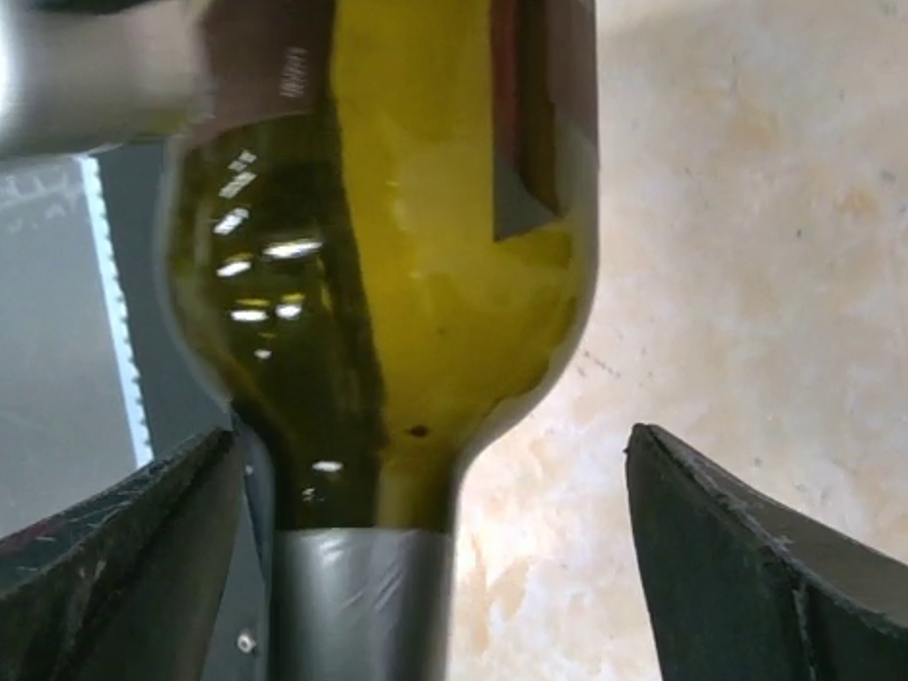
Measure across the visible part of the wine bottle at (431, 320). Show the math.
Physical size: about 6.1 cm
Edges: (175, 320), (584, 320)
Size in the image = 584 - 175 = 409 px
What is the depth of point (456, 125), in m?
0.119
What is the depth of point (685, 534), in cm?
11.0
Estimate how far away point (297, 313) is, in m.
0.113
